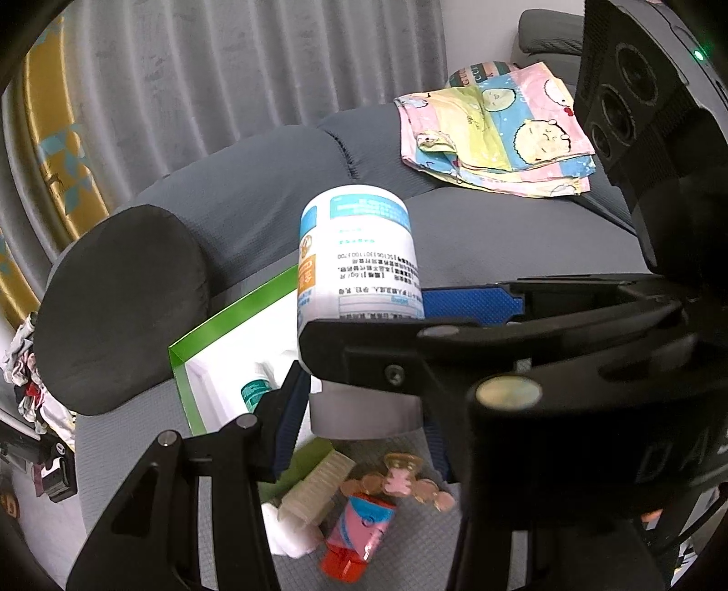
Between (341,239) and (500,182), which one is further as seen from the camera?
(500,182)

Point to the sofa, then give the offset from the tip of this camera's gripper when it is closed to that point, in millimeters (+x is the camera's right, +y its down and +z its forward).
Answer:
[501, 255], offset (222, -104, 284)

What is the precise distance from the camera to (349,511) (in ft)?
0.525

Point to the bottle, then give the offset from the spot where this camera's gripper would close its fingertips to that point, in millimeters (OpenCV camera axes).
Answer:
[360, 255], offset (-2, -49, -40)

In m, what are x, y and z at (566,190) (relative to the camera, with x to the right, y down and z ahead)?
(0.503, -0.268, 0.526)

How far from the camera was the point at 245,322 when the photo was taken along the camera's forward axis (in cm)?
32.3

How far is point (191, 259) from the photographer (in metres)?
0.302

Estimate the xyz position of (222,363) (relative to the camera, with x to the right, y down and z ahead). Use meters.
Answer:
(-0.185, 0.086, 0.321)

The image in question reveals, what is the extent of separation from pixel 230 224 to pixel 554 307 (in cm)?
49.3

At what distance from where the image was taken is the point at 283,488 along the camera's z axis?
7.84 inches

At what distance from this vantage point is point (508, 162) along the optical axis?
1.968ft

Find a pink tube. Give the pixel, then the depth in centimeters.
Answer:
[360,532], 14.7 centimeters

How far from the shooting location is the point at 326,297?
0.087 metres

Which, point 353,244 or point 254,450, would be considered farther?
point 353,244

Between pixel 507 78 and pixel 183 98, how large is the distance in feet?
3.189

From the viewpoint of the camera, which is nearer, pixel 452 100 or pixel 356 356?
pixel 356 356

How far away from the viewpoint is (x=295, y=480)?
20.2 centimetres

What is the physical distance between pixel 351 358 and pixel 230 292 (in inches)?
17.38

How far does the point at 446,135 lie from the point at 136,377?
77.0 centimetres

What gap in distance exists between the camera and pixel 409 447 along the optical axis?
0.231 meters
